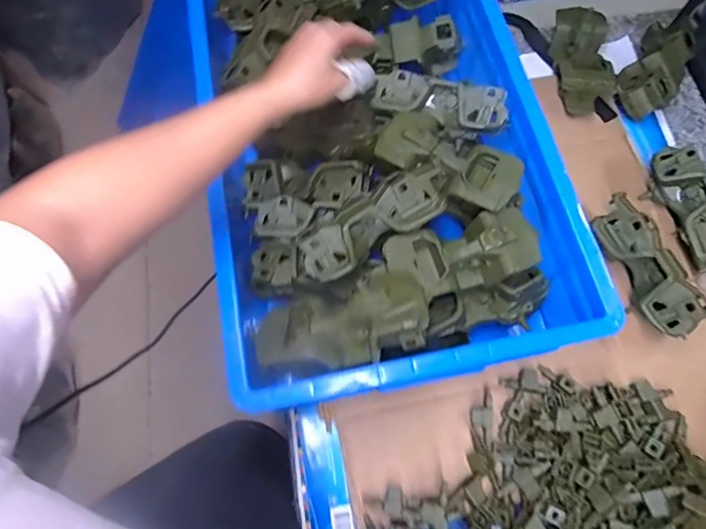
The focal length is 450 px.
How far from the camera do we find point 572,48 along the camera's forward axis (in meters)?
0.679

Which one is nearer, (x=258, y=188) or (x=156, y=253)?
(x=258, y=188)

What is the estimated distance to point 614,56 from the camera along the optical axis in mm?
730

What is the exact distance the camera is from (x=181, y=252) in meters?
1.365

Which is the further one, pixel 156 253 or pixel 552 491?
pixel 156 253

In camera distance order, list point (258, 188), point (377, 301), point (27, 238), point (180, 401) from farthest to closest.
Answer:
point (180, 401)
point (258, 188)
point (377, 301)
point (27, 238)

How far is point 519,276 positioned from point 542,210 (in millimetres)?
88

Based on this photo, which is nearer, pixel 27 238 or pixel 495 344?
pixel 27 238

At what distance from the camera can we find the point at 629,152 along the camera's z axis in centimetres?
67.3

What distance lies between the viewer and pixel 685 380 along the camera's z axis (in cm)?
56.7

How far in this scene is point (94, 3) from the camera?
1553mm

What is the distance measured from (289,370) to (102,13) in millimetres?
1747

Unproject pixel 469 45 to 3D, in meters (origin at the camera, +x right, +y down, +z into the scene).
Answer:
(0.172, -0.325, 0.658)

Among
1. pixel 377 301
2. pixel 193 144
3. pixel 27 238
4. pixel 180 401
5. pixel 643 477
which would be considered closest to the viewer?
pixel 27 238

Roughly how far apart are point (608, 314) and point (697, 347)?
22.6cm

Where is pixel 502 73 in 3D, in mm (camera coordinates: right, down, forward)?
(196, -250, 580)

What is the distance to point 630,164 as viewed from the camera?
0.672 meters

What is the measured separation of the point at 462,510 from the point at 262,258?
14.99 inches

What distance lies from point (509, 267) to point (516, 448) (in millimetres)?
216

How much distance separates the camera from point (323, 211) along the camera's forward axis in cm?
56.7

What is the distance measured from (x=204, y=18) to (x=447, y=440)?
2.235 feet

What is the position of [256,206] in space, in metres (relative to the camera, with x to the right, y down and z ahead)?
(-0.118, -0.071, 0.549)

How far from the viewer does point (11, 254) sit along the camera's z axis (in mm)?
242
